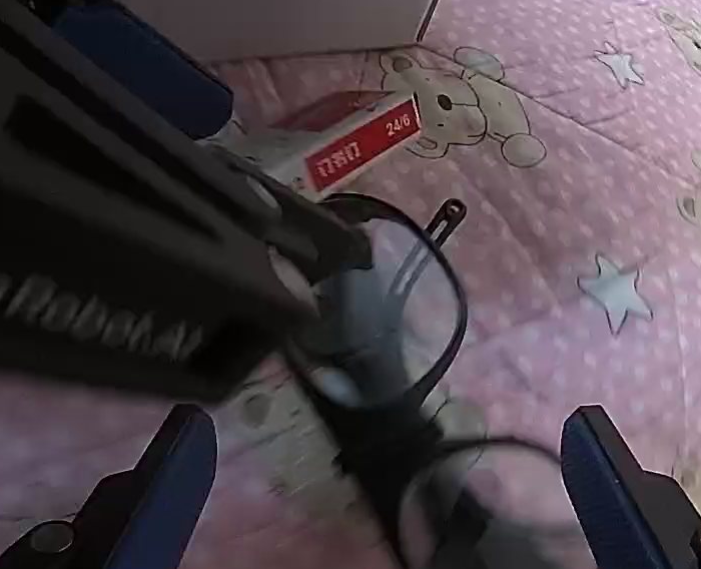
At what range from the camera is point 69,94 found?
0.068 meters

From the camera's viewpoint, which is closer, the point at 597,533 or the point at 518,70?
the point at 597,533

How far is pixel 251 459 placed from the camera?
150 millimetres

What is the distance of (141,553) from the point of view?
0.262 ft

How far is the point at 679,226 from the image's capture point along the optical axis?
0.716ft

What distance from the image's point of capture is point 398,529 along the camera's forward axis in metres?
0.139

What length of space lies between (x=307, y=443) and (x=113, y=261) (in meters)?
0.112

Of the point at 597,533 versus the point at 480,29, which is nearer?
the point at 597,533

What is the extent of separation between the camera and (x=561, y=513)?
5.78 inches

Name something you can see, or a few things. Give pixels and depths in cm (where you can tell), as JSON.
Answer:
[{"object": "glasses", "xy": [449, 476]}, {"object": "staple box", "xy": [354, 150], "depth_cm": 16.3}]

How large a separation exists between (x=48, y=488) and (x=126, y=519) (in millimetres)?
72

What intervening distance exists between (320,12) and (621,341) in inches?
5.79

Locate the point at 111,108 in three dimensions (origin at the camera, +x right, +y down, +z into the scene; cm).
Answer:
(-3.0, -2.2, 7.1)

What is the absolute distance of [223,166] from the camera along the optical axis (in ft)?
0.300

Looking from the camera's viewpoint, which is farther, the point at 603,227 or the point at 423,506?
the point at 603,227

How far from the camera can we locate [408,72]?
0.727 ft

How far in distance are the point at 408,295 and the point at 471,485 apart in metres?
0.057

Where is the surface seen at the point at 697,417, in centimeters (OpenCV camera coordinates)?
(11.6, 4.7, 18.2)
